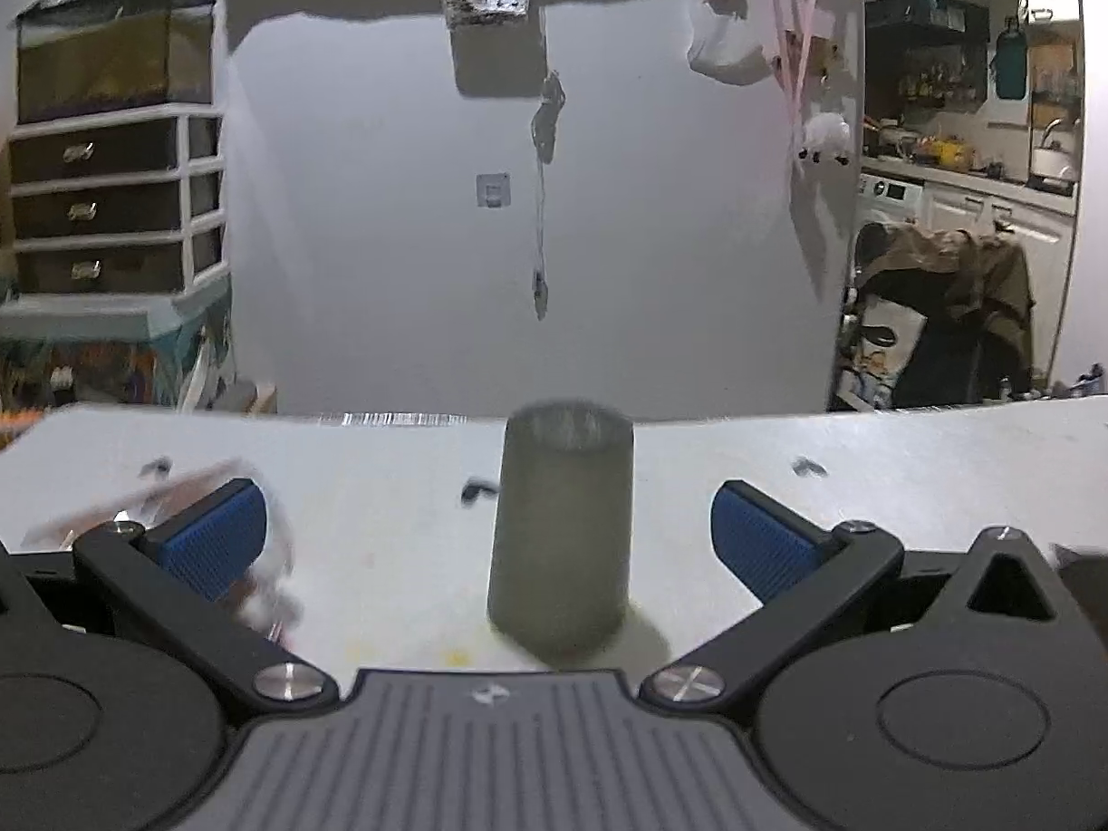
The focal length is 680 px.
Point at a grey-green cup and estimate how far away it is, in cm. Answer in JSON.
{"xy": [563, 511], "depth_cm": 31.2}
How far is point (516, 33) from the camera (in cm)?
105.6
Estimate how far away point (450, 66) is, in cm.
107.6
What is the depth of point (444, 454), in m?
0.53
